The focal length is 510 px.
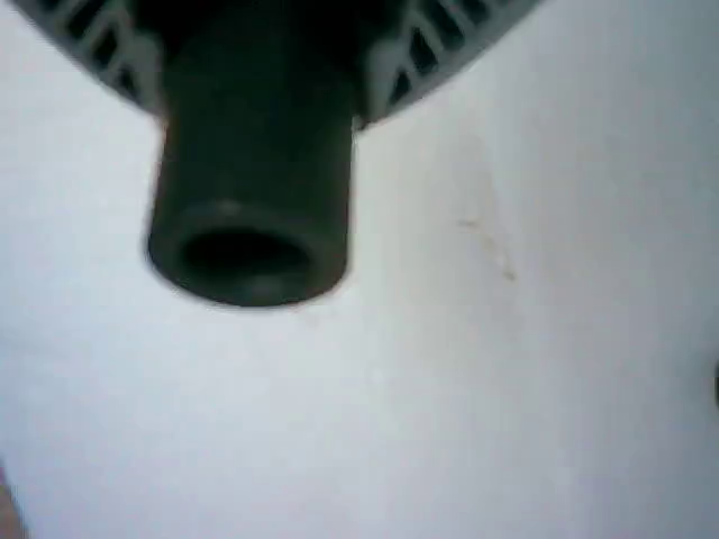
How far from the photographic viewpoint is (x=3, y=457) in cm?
25.2

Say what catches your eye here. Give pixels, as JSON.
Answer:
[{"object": "black sleeve", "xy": [253, 191]}]

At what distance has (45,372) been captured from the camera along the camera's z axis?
25.9 centimetres
